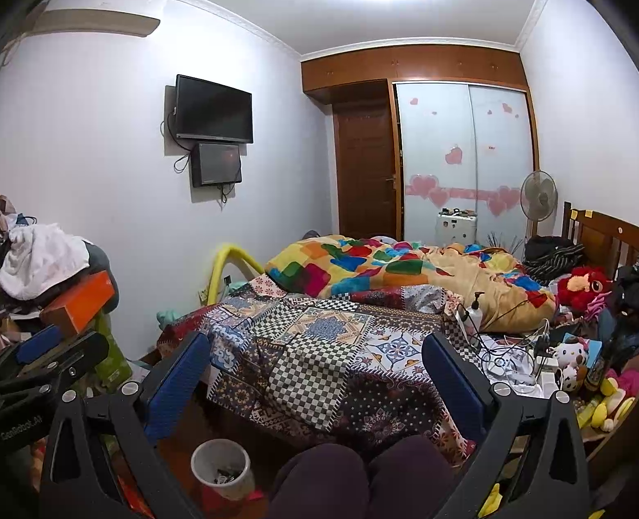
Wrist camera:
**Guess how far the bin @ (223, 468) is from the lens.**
Seen from the camera, the bin @ (223, 468) lies at a depth of 0.62 metres.

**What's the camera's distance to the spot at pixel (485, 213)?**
The spot at pixel (485, 213) sits 2.11 metres from the camera.

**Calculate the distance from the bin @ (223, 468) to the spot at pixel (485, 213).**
The bin @ (223, 468) and the spot at pixel (485, 213) are 2.77 metres apart.

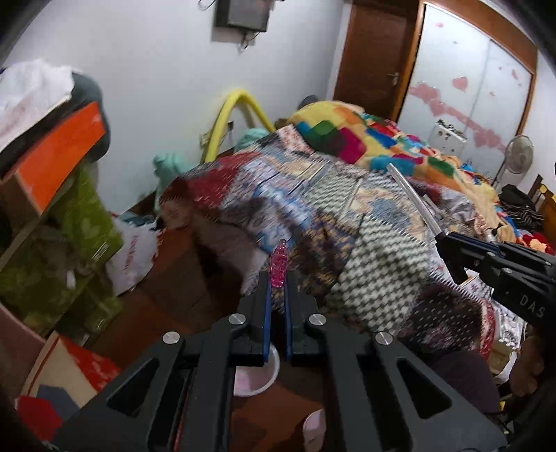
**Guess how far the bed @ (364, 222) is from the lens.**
Seen from the camera, the bed @ (364, 222) lies at a depth of 0.48 metres.

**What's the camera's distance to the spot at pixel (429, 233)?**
The spot at pixel (429, 233) sits 0.48 metres from the camera.

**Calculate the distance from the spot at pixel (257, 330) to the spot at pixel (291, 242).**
The spot at pixel (257, 330) and the spot at pixel (291, 242) are 0.37 metres apart.

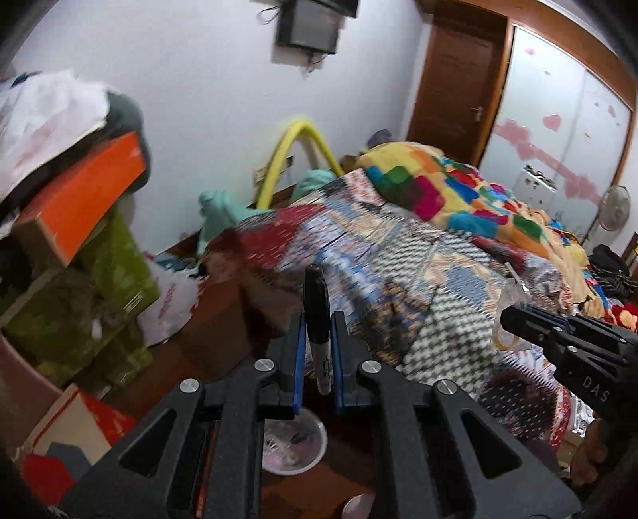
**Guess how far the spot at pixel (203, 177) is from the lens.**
Seen from the camera, the spot at pixel (203, 177) lies at a depth of 0.99 metres.

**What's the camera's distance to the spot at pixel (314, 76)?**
The spot at pixel (314, 76) sits 1.15 metres from the camera.

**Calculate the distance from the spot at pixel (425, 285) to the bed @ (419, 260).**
The spot at pixel (425, 285) and the bed @ (419, 260) are 0.08 metres apart.

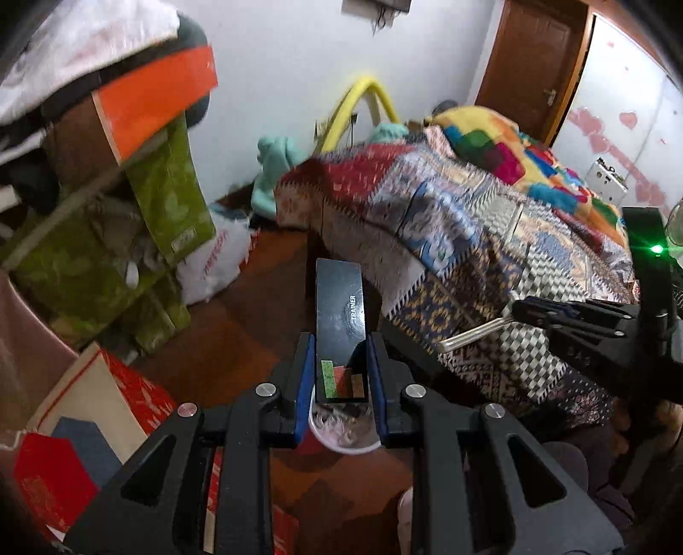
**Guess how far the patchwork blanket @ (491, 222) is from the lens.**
Seen from the camera, the patchwork blanket @ (491, 222) lies at a depth of 0.45 metres.

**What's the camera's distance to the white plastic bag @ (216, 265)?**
The white plastic bag @ (216, 265) sits 0.75 metres from the camera.

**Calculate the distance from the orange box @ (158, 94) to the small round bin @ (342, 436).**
The orange box @ (158, 94) and the small round bin @ (342, 436) are 0.76 metres apart.

